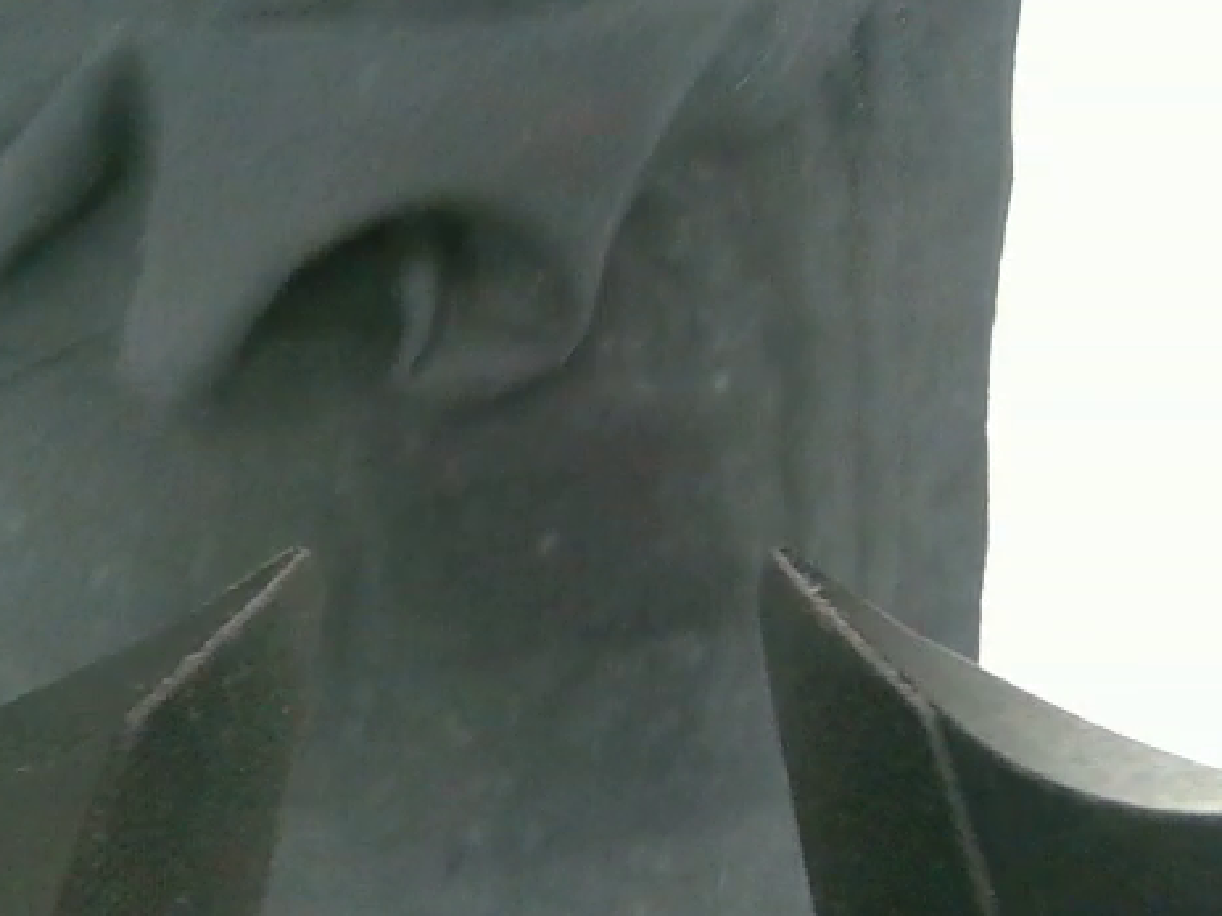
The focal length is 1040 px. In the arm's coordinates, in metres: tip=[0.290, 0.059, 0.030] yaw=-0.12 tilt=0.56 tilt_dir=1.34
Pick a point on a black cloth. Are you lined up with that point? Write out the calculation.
Black cloth: pixel (473, 199)
Going straight down, the gripper lands at: (531, 524)
Error right in the image ≈ -0.007 m
Error up in the image ≈ 0.052 m
Image right, in the arm's axes = (cos(yaw), sin(yaw)) = (cos(-0.12), sin(-0.12)) = (0.993, -0.120)
Image up, in the arm's axes = (-sin(yaw), cos(yaw)) = (0.120, 0.993)
Move = error right × image right + error up × image up = -0.007 × (0.993, -0.120) + 0.052 × (0.120, 0.993) = (-0.001, 0.052) m
New position = tip + move = (0.290, 0.059) + (-0.001, 0.052) = (0.289, 0.111) m
Distance to move = √((-0.001)² + 0.052²) = 0.052 m
Lined up (within 0.02 m)? 0.052 ≥ 0.02, so no
